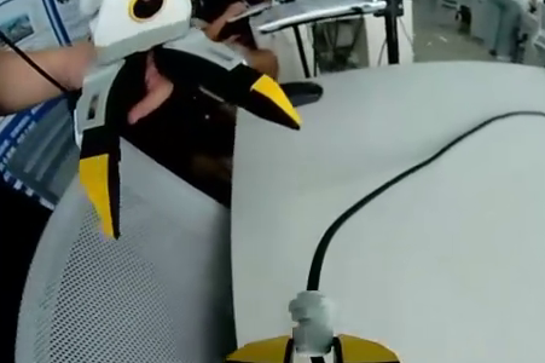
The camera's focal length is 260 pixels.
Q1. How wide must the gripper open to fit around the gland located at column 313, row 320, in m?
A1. 0.018 m

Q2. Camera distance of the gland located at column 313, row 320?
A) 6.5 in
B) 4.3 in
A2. B)

